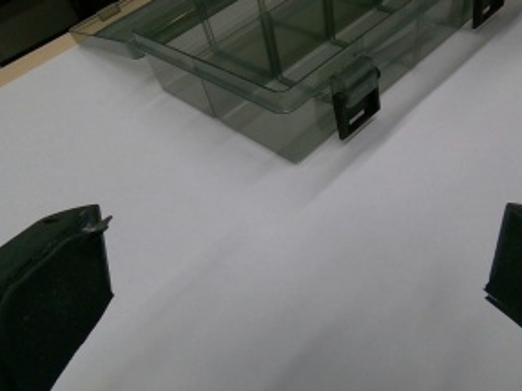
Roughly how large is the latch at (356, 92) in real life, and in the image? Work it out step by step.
Physical size ≈ 3.2 cm
Opposite edges: (356, 60), (356, 129)
Size in pixels = 129 - 60 = 69 px
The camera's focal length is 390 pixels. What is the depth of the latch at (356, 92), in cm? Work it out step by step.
Depth = focal length · physical size / size in pixels = 390 · 3.2 / 69 = 18.1 cm
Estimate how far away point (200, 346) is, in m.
0.14
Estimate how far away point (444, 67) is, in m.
0.21
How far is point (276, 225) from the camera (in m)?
0.17
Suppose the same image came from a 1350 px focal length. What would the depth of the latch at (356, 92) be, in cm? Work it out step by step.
Depth = focal length · physical size / size in pixels = 1350 · 3.2 / 69 = 62.6 cm
